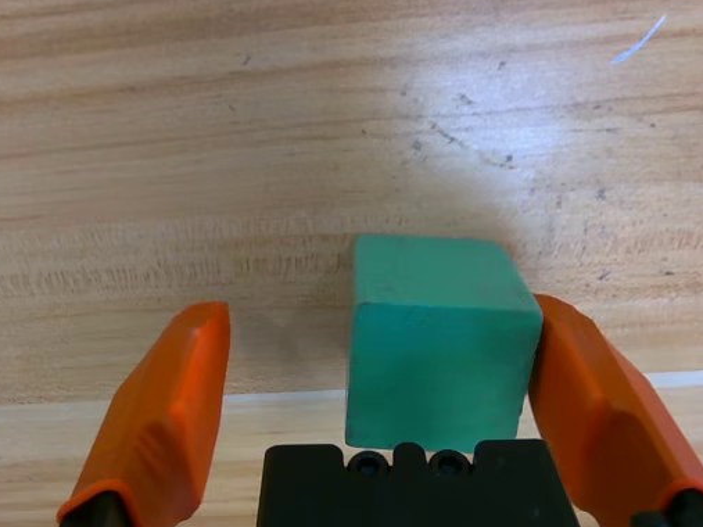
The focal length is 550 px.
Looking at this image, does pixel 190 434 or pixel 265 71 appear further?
pixel 265 71

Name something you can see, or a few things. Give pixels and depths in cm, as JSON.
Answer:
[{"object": "cube", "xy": [440, 336], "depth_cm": 11.4}]

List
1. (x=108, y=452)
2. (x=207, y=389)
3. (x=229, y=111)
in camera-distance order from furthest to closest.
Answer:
(x=229, y=111), (x=207, y=389), (x=108, y=452)

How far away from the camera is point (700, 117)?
13.8cm

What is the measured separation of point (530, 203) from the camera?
14.8 centimetres

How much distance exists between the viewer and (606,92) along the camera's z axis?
0.447 ft

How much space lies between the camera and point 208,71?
0.443 feet

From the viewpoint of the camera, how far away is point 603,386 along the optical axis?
9.9 cm

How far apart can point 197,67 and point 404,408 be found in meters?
0.096

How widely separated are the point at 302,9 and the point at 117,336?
10.9cm

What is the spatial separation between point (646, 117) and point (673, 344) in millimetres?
71

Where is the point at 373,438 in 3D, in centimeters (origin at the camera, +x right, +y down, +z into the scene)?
(0.5, 4.0, 12.4)

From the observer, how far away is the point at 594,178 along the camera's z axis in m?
0.145

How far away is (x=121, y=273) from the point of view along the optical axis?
15.7 cm

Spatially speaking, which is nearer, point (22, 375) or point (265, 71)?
point (265, 71)

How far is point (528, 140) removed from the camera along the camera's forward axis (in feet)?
0.463

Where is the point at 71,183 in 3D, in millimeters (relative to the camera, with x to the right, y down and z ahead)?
(-76, -22, 147)

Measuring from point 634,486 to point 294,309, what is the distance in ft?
0.324
